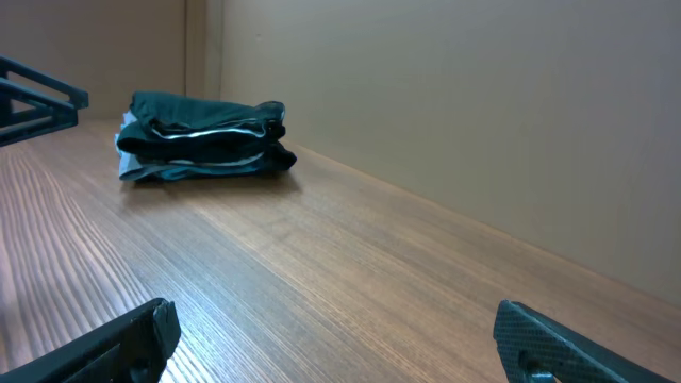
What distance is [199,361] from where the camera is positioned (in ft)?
0.941

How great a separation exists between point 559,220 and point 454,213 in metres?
0.165

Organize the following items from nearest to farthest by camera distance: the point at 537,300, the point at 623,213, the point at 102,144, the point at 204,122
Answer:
the point at 537,300 < the point at 623,213 < the point at 204,122 < the point at 102,144

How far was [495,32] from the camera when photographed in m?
0.533

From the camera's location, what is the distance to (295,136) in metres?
0.883

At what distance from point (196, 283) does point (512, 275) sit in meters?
0.409

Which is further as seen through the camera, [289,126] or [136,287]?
[289,126]

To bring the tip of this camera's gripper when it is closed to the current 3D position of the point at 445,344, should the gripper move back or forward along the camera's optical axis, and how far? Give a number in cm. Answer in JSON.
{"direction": "forward", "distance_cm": 25.0}

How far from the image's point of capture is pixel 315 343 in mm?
322

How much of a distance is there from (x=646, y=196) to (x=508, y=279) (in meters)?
0.217

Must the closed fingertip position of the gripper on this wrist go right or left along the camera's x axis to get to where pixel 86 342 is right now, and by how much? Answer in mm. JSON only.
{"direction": "left", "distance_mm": 48}

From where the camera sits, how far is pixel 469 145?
599 mm

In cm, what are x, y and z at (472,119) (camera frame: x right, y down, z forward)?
(23.0, -12.0, 58.5)

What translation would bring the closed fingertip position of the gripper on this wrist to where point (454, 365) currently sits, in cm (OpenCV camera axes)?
(11.1, 13.0, 22.9)

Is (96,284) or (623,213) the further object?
(623,213)

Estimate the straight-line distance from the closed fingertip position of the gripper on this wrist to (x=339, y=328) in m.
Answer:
0.270

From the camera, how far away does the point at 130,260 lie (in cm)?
38.5

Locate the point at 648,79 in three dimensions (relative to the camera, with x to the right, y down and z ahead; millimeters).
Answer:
(393, -140, 432)

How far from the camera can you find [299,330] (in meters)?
0.334

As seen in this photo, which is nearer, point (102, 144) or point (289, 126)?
point (102, 144)

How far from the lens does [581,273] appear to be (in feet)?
1.663

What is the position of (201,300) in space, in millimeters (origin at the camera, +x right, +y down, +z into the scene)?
(-138, 112, 348)

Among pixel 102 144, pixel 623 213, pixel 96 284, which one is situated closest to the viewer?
pixel 96 284

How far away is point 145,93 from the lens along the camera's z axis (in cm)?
63.1

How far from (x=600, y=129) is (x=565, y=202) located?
11.6cm

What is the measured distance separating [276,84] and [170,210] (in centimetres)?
49.7

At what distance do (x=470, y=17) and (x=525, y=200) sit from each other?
1.013 feet
